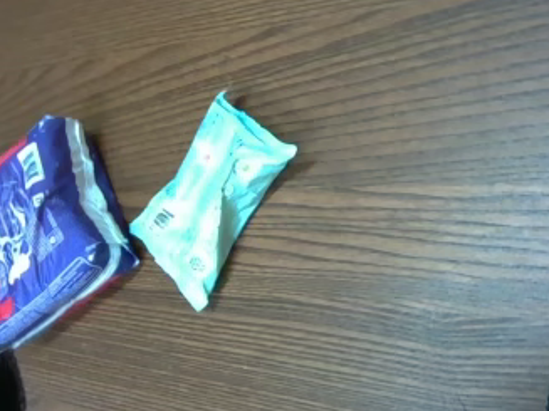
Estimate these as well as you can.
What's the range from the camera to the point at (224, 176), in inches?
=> It's about 13.8 in away.
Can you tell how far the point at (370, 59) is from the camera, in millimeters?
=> I'd estimate 351 mm.
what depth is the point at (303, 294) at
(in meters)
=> Close to 0.348 m.
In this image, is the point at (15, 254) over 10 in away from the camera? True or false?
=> true
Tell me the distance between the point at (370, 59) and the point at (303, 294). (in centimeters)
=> Close to 15.8 cm.
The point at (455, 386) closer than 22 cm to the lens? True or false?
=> false
